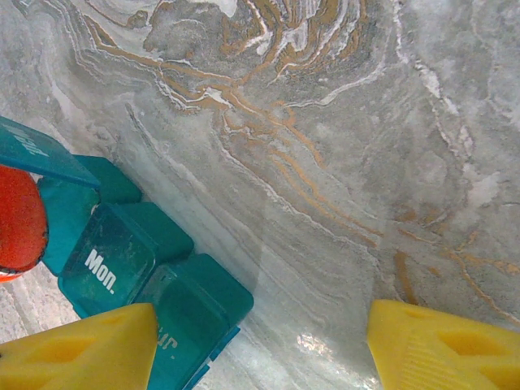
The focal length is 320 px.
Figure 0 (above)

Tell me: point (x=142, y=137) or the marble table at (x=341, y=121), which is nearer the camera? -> The marble table at (x=341, y=121).
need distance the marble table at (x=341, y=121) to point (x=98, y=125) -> 97 millimetres.
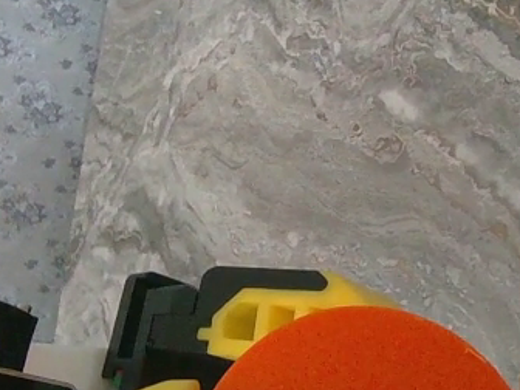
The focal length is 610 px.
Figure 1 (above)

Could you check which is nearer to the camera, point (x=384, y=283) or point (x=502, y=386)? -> Point (x=502, y=386).
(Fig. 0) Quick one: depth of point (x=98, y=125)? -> 129 millimetres.
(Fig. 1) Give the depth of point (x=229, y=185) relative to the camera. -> 462 millimetres.
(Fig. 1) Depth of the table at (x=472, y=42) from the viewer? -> 305 millimetres.
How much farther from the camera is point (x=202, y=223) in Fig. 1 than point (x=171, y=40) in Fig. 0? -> 369 millimetres.
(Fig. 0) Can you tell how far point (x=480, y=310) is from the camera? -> 84 millimetres.
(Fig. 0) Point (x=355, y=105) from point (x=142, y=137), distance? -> 79 millimetres.
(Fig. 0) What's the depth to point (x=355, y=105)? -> 93 millimetres.
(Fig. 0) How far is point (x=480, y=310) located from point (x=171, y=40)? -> 130 millimetres.
